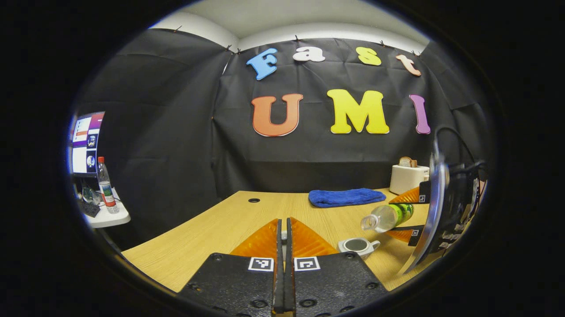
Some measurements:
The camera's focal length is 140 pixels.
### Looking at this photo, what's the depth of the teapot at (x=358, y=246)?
Estimated at 0.160 metres.

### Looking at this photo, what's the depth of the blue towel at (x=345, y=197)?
Estimated at 0.531 metres.

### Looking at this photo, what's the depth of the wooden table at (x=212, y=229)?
Estimated at 0.307 metres.

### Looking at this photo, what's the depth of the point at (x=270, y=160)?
Estimated at 0.738 metres.

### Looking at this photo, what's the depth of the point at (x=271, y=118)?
Estimated at 0.762 metres.

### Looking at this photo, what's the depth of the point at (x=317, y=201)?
Estimated at 0.500 metres.

